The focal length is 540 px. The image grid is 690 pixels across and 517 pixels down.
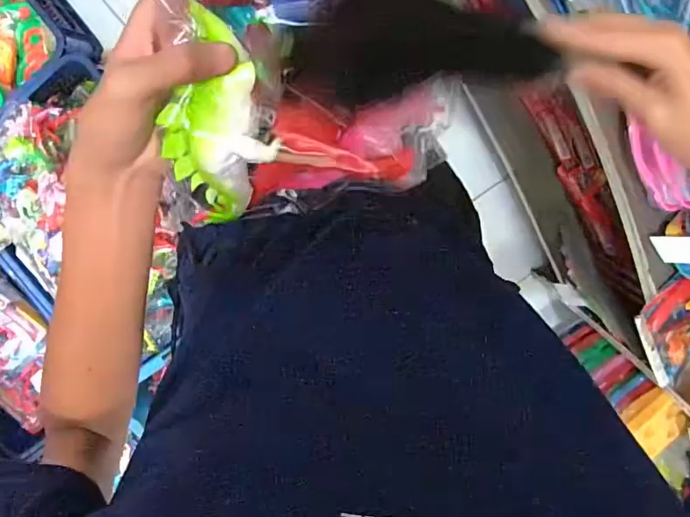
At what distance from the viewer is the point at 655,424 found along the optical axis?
967 millimetres

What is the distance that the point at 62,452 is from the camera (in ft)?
1.042

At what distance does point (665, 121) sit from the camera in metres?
0.253

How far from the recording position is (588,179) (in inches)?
42.74

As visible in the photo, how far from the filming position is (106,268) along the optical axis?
11.71 inches

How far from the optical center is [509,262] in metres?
1.610

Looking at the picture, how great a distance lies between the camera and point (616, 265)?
121.4cm

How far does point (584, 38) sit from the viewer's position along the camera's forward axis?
0.842 feet

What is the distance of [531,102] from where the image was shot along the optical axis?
1.076 meters
